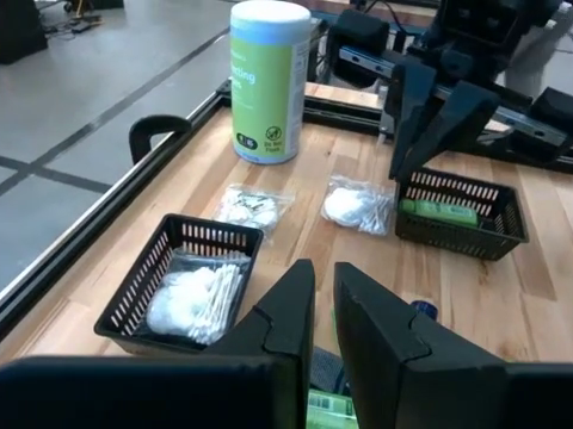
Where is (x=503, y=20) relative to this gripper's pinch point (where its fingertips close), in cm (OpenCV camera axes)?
(12.4, -14.0, 12.9)

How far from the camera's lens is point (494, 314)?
0.42 metres

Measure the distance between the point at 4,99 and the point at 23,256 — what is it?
5.509ft

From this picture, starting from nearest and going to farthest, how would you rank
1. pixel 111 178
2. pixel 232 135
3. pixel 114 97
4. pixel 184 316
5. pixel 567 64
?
pixel 184 316 < pixel 232 135 < pixel 111 178 < pixel 114 97 < pixel 567 64

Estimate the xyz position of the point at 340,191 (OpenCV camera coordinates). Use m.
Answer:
(0.076, -0.033, 0.545)

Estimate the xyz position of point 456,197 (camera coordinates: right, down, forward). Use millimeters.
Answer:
(236, -24, 534)

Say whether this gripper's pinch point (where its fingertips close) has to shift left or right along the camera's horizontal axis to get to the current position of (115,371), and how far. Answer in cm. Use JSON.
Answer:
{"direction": "left", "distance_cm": 2.6}

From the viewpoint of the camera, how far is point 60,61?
321.2 centimetres

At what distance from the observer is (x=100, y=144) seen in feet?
7.45

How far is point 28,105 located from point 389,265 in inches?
115.81

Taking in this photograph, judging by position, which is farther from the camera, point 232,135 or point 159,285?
point 232,135

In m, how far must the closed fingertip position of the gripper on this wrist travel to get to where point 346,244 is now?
0.39

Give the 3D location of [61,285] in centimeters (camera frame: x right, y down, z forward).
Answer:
(-24.4, 7.7, 41.7)

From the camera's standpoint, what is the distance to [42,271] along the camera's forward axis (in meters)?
0.41

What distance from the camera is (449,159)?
2.187 ft

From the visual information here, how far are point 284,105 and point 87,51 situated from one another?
3.59 m

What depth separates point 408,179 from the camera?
542 mm

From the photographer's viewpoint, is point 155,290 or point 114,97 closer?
point 155,290

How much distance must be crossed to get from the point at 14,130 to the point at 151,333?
255.7 centimetres

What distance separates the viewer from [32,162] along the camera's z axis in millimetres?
2088

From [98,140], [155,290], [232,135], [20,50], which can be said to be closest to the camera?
[155,290]

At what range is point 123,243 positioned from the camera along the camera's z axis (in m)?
0.47

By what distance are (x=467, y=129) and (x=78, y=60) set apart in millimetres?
3748

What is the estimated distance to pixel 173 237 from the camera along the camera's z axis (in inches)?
17.14

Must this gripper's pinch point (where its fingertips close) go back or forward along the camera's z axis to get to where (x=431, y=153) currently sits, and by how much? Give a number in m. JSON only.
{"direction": "forward", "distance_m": 0.158}

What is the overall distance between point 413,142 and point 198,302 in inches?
9.78

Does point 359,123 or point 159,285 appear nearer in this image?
point 159,285
